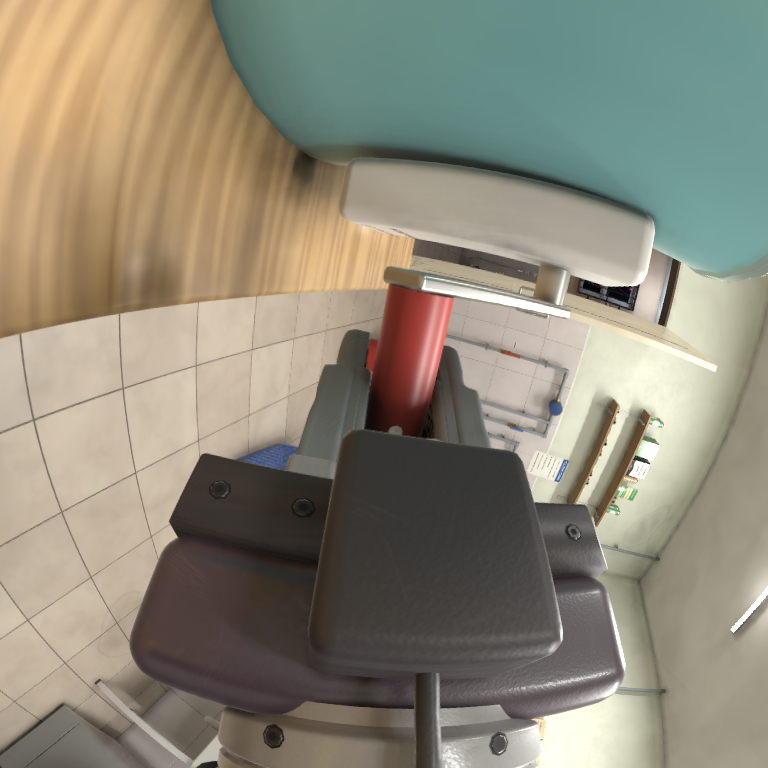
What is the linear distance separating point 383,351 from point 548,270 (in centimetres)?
9.7

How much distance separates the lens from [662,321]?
200.7 centimetres

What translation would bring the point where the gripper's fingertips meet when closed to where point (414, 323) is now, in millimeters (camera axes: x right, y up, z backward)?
(3, 9, 52)

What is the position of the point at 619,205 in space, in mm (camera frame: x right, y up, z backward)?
(99, 75, -114)

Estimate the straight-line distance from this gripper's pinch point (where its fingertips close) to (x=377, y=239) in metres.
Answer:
0.198

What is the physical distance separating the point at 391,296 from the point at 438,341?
0.067 ft

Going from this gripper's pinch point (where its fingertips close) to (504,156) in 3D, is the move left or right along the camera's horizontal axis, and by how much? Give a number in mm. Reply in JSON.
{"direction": "right", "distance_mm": 44}

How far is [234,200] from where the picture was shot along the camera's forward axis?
0.481 ft

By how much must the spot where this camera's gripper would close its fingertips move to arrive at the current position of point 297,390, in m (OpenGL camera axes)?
(-0.456, -0.043, -1.661)

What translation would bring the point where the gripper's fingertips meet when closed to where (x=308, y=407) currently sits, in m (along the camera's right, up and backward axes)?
(-0.433, -0.142, -1.828)

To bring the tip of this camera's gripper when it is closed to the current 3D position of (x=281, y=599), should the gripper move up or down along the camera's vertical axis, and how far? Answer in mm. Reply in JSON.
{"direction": "down", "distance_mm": 44}

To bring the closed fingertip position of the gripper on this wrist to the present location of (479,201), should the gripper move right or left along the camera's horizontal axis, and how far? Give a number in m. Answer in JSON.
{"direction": "right", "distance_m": 0.035}

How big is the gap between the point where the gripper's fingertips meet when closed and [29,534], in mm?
1138

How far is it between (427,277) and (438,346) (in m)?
0.023

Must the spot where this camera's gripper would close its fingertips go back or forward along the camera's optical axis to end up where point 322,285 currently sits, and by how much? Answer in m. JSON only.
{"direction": "forward", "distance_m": 0.092}

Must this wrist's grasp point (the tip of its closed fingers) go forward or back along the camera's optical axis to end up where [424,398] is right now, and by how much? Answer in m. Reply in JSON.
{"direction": "back", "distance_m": 0.041}

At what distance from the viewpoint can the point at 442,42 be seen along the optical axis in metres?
0.076

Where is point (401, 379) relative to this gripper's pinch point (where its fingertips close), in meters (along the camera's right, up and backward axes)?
(0.000, -0.007, 0.046)

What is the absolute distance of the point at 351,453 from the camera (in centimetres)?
5.2

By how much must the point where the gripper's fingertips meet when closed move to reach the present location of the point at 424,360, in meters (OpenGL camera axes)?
(0.007, -0.001, 0.047)
